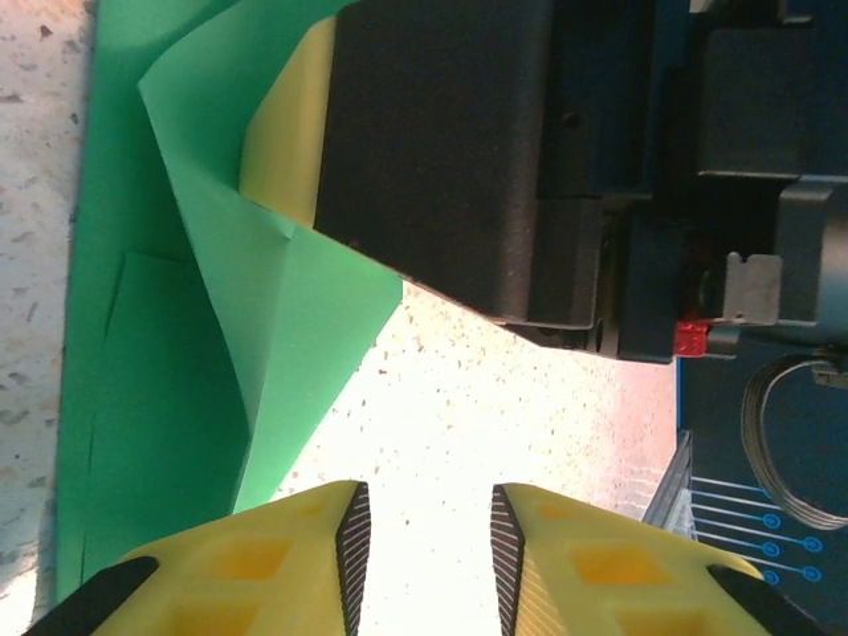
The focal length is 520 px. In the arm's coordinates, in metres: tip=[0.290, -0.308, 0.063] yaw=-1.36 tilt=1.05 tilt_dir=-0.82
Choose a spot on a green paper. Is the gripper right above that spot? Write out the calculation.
Green paper: pixel (172, 476)
Spot straight below the gripper: (248, 459)
Gap right in the image ≈ -0.019 m
Gap up in the image ≈ 0.001 m
Image right, in the arm's axes = (cos(yaw), sin(yaw)) = (cos(-1.36), sin(-1.36)) = (0.209, -0.978)
Image up, in the arm's axes = (-sin(yaw), cos(yaw)) = (0.978, 0.209)
Move = gap right × image right + gap up × image up = -0.019 × (0.209, -0.978) + 0.001 × (0.978, 0.209) = (-0.003, 0.019) m
Goal = tip + move = (0.290, -0.308) + (-0.003, 0.019) = (0.287, -0.289) m
Length of the move = √((-0.003)² + 0.019²) = 0.019 m
Lined up (within 0.02 m)? 0.019 < 0.02, so yes
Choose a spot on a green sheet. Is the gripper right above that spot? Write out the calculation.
Green sheet: pixel (301, 305)
Spot straight below the gripper: (248, 459)
Gap right in the image ≈ 0.016 m
Gap up in the image ≈ 0.037 m
Image right, in the arm's axes = (cos(yaw), sin(yaw)) = (cos(-1.36), sin(-1.36)) = (0.209, -0.978)
Image up, in the arm's axes = (-sin(yaw), cos(yaw)) = (0.978, 0.209)
Move = gap right × image right + gap up × image up = 0.016 × (0.209, -0.978) + 0.037 × (0.978, 0.209) = (0.040, -0.008) m
Goal = tip + move = (0.290, -0.308) + (0.040, -0.008) = (0.330, -0.316) m
Length of the move = √(0.040² + (-0.008)²) = 0.041 m
Lined up (within 0.02 m)? 0.041 ≥ 0.02, so no
